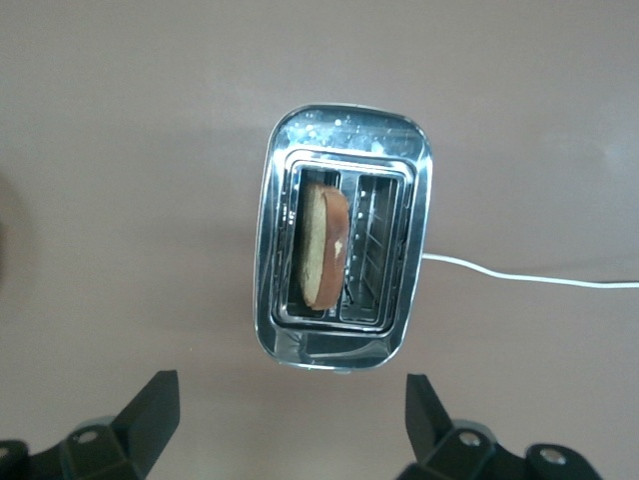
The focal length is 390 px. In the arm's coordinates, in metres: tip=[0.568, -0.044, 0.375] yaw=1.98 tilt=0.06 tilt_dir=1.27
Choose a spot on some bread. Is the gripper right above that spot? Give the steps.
Bread: pixel (324, 215)
Spot straight below the gripper: (299, 273)
Error right in the image ~ 0.022 m
Error up in the image ~ 0.058 m
Image right, in the arm's axes = (cos(yaw), sin(yaw)) = (cos(1.98), sin(1.98)) = (-0.398, 0.917)
Image up, in the arm's axes = (-sin(yaw), cos(yaw)) = (-0.917, -0.398)
Move = error right * image right + error up * image up = 0.022 * (-0.398, 0.917) + 0.058 * (-0.917, -0.398) = (-0.062, -0.003) m
Goal = tip + move = (0.568, -0.044) + (-0.062, -0.003) = (0.506, -0.047) m
Length of the move = sqrt((-0.062)**2 + (-0.003)**2) = 0.062 m
Lined up (within 0.02 m)? 0.062 >= 0.02, so no
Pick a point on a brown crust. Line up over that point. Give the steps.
Brown crust: pixel (331, 282)
Spot straight below the gripper: (299, 273)
Error right in the image ~ 0.027 m
Error up in the image ~ 0.004 m
Image right, in the arm's axes = (cos(yaw), sin(yaw)) = (cos(1.98), sin(1.98)) = (-0.398, 0.917)
Image up, in the arm's axes = (-sin(yaw), cos(yaw)) = (-0.917, -0.398)
Move = error right * image right + error up * image up = 0.027 * (-0.398, 0.917) + 0.004 * (-0.917, -0.398) = (-0.014, 0.023) m
Goal = tip + move = (0.568, -0.044) + (-0.014, 0.023) = (0.554, -0.021) m
Length of the move = sqrt((-0.014)**2 + 0.023**2) = 0.027 m
Lined up before moving (within 0.02 m)? 0.027 >= 0.02, so no
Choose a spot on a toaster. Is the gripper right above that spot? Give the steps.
Toaster: pixel (366, 152)
Spot straight below the gripper: (299, 273)
Error right in the image ~ 0.062 m
Error up in the image ~ 0.110 m
Image right, in the arm's axes = (cos(yaw), sin(yaw)) = (cos(1.98), sin(1.98)) = (-0.398, 0.917)
Image up, in the arm's axes = (-sin(yaw), cos(yaw)) = (-0.917, -0.398)
Move = error right * image right + error up * image up = 0.062 * (-0.398, 0.917) + 0.110 * (-0.917, -0.398) = (-0.126, 0.013) m
Goal = tip + move = (0.568, -0.044) + (-0.126, 0.013) = (0.442, -0.031) m
Length of the move = sqrt((-0.126)**2 + 0.013**2) = 0.127 m
Lined up (within 0.02 m)? 0.127 >= 0.02, so no
